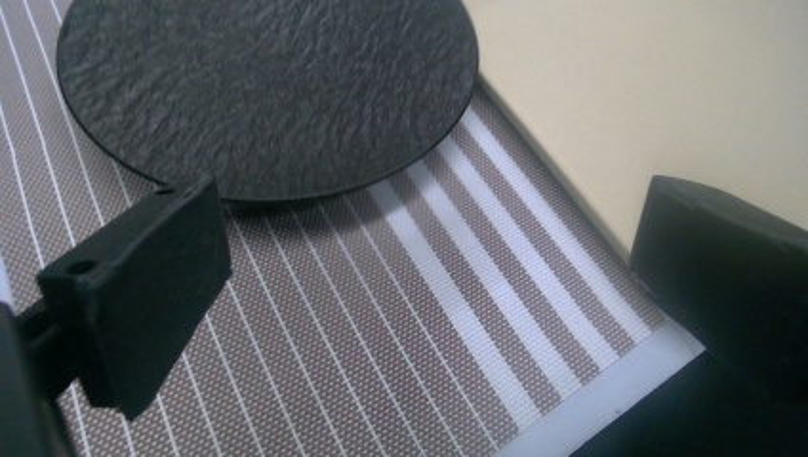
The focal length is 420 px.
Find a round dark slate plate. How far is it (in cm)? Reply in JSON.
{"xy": [265, 90], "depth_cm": 20.9}
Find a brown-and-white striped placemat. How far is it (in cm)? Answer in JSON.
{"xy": [382, 334], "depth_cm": 17.4}
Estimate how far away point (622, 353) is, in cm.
18.2
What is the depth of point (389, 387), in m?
0.165
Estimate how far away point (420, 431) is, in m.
0.159
